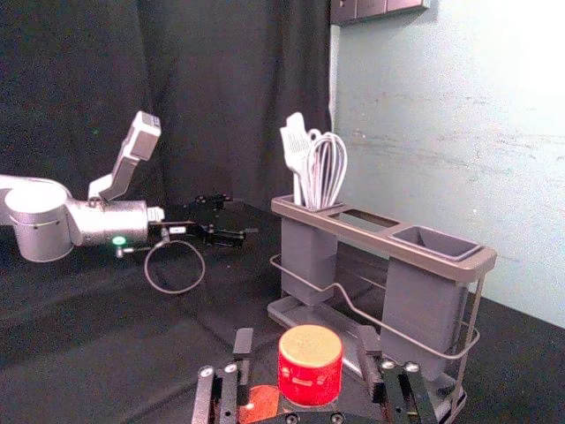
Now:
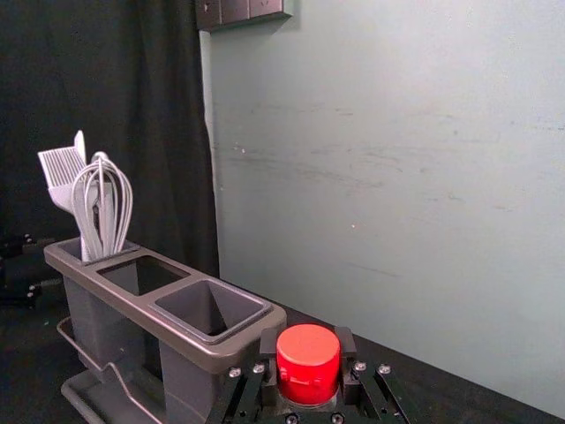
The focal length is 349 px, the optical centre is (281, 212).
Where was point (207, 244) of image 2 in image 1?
hidden
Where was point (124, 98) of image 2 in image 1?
[264, 87]
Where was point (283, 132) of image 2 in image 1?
[408, 120]
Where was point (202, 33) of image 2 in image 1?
[333, 27]
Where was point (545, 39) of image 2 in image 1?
out of view
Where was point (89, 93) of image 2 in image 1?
[237, 83]
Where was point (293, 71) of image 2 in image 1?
[424, 61]
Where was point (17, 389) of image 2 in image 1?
[230, 307]
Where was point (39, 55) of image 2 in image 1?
[204, 52]
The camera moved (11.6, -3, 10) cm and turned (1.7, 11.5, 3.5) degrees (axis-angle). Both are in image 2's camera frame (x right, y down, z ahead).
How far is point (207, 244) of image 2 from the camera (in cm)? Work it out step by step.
Match in image 1: hidden, so can't triangulate
Depth by eye ≈ 97.1 cm
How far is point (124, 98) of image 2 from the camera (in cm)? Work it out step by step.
Match in image 1: (264, 87)
Lens distortion: small
Corrected for the turn = (264, 87) rotated by (-1.7, -11.5, -3.5) degrees = (185, 98)
Parallax in x = 185 - 124 = 61 px
Pixels from centre = 185 - 281 = -96 px
Depth = (focal length * move right - pixels from centre * move ahead) / parallax = (349 * 11.6 - (-96) * 10) / 61 = (4048.4 - (-960)) / 61 = 5008.4 / 61 = 82.1 cm
